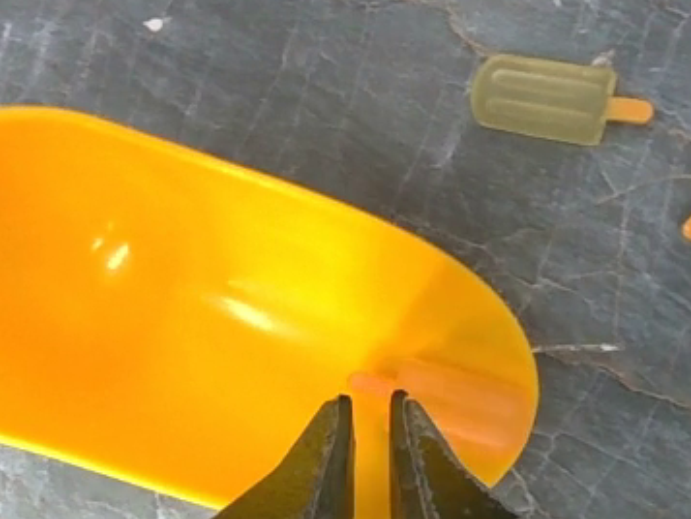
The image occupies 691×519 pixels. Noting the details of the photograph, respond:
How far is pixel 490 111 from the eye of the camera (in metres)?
0.171

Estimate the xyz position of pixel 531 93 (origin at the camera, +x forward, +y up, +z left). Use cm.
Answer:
(16.8, 3.3, -3.7)

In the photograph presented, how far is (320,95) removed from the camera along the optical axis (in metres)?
0.189

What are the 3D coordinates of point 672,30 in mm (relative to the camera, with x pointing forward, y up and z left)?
(162, 44, -63)

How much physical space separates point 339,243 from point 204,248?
2.5 centimetres

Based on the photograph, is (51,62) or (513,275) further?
(51,62)

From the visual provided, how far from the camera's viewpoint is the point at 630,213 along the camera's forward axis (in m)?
0.161

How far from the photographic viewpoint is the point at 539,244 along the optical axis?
16.7 cm

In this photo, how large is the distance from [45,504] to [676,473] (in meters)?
0.147

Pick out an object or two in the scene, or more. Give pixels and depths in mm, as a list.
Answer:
- orange scoop (146,310): 152 mm

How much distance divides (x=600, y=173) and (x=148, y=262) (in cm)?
8.8

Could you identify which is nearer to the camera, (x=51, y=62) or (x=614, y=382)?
(x=614, y=382)

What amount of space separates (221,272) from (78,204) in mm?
27

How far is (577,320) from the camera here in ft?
0.532

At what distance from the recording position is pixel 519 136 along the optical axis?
171 millimetres

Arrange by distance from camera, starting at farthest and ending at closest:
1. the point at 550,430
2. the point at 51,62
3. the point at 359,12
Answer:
the point at 51,62, the point at 359,12, the point at 550,430

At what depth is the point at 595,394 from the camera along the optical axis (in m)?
0.159

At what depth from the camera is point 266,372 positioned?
0.152 m
